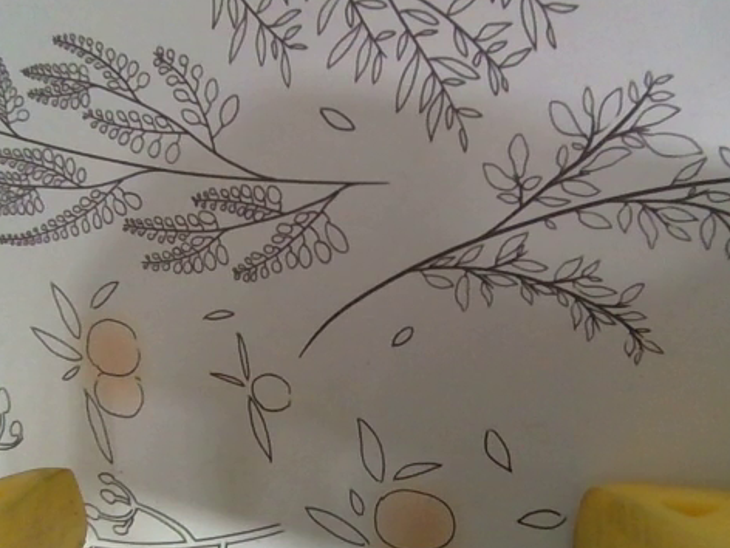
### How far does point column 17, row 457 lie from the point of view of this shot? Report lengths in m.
0.111

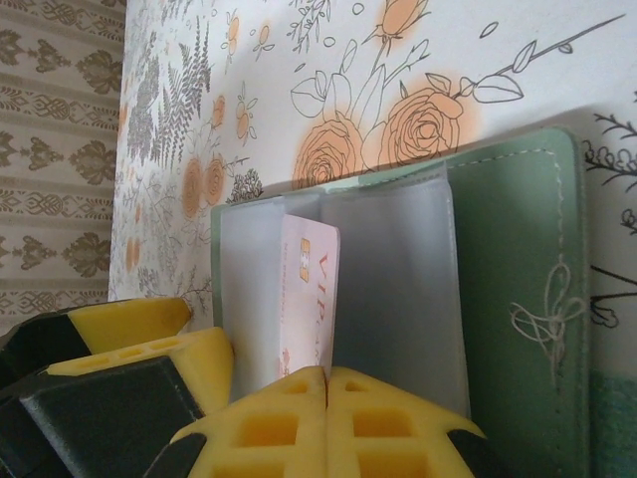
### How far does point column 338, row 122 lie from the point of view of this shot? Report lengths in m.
0.128

